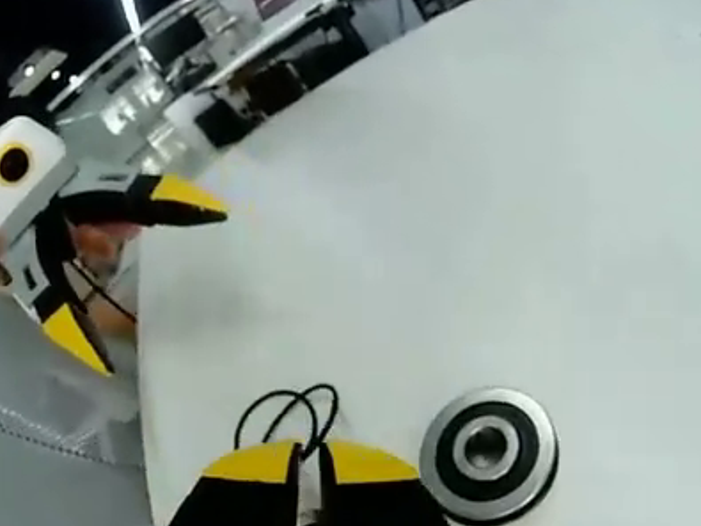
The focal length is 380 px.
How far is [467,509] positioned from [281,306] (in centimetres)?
15.5

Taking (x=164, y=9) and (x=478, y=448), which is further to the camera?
(x=164, y=9)

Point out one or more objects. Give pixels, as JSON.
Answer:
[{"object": "rubber rings", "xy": [279, 416]}]

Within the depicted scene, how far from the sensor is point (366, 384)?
6.08 inches

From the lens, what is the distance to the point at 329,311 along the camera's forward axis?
195mm

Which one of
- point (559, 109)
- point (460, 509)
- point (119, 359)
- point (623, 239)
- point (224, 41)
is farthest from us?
point (224, 41)

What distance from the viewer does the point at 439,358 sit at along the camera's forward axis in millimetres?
148

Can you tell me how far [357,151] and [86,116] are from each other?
16.185ft

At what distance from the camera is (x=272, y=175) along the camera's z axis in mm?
365

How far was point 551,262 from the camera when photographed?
15.3 centimetres

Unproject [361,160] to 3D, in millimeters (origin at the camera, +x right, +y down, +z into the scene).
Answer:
(9, -82, 296)

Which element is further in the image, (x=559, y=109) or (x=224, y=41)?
(x=224, y=41)

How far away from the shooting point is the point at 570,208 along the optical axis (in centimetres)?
16.6

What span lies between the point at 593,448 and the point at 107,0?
4.733 m

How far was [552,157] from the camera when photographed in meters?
0.197

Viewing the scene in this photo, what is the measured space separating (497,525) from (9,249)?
29.2cm

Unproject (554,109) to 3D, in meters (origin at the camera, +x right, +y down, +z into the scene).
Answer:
(0.151, -0.108, 0.227)

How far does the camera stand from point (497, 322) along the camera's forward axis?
146 millimetres
